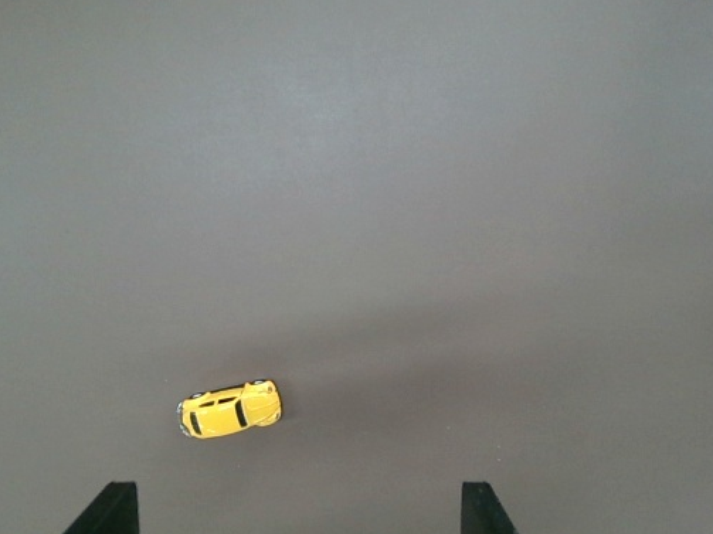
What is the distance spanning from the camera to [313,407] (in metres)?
0.597

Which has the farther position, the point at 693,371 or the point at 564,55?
the point at 693,371

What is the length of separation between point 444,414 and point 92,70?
0.512 metres

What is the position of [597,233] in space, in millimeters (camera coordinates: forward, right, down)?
(580, 250, -35)

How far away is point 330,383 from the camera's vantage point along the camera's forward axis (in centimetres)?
59.5

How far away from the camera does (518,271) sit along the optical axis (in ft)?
1.914

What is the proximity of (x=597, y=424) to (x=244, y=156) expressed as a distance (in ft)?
1.570

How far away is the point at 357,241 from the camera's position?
1.884ft

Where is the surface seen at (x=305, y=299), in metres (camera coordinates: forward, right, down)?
(0.581, -0.054, 0.035)

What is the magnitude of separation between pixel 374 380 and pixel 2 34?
1.696ft

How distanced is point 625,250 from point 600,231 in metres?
0.034

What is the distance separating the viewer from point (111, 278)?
0.571 meters

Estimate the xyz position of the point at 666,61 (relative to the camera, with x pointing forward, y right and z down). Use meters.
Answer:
(0.559, 0.308, -0.204)

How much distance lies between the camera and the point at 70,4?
1.750 ft

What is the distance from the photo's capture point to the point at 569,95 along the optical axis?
0.561m

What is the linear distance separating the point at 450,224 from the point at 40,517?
0.567 meters

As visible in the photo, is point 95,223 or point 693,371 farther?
point 693,371

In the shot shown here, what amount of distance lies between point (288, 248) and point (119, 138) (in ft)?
0.671

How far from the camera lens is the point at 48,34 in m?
0.536

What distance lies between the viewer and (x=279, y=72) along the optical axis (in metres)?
0.549
